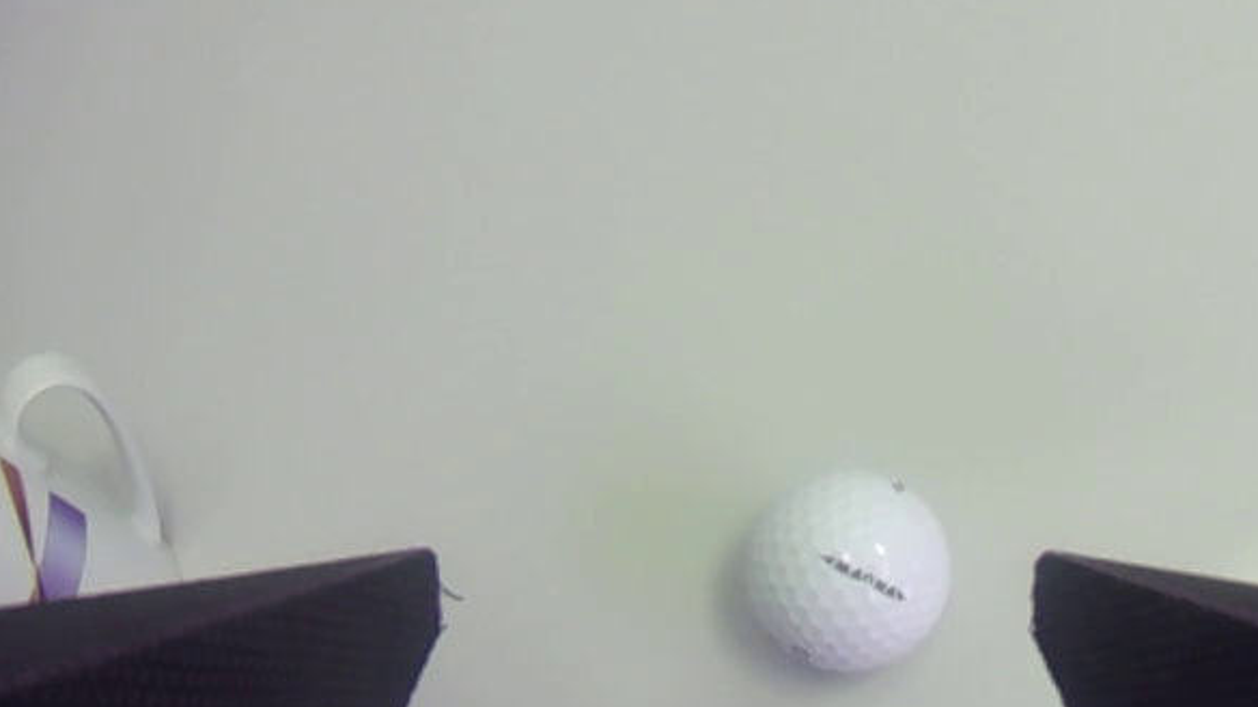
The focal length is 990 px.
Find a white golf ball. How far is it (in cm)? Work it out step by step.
Pixel: (847, 546)
Endpoints: (764, 514), (931, 625)
Apparent size = √((931 - 764)² + (625 - 514)²) = 201 px
True size ≈ 4.1 cm
Distance = focal length · true size / apparent size = 990 · 4.1 / 201 = 20.2 cm
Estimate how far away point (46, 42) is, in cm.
44.0
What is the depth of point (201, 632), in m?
0.063
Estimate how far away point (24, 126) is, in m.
0.403
